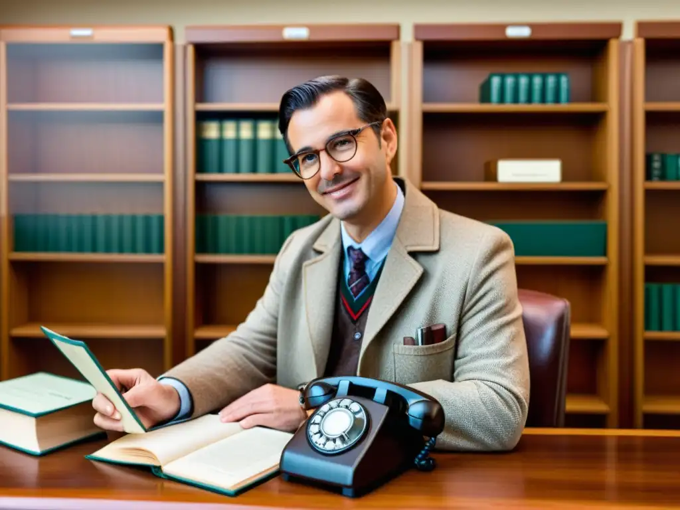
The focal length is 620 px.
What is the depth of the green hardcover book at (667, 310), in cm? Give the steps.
Edge pixels: (668, 283), (668, 331)
Physical size: about 23.7 cm
Size in the image = 331 - 283 = 48 px
Distance from the camera = focal length * physical size / size in the image = 620 * 23.7 / 48 = 306.1 cm
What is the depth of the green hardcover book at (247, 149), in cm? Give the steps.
Edge pixels: (246, 119), (246, 172)
Physical size: about 27.6 cm
Size in the image = 172 - 119 = 53 px
Distance from the camera = focal length * physical size / size in the image = 620 * 27.6 / 53 = 322.9 cm
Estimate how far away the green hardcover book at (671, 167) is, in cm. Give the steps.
Edge pixels: (670, 153), (670, 180)
Physical size: about 13.6 cm
Size in the image = 180 - 153 = 27 px
Distance from the camera = focal length * physical size / size in the image = 620 * 13.6 / 27 = 312.3 cm
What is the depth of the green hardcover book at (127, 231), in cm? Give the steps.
Edge pixels: (128, 214), (127, 252)
Physical size: about 20.1 cm
Size in the image = sqrt((128 - 127)^2 + (252 - 214)^2) = 38 px
Distance from the camera = focal length * physical size / size in the image = 620 * 20.1 / 38 = 327.9 cm
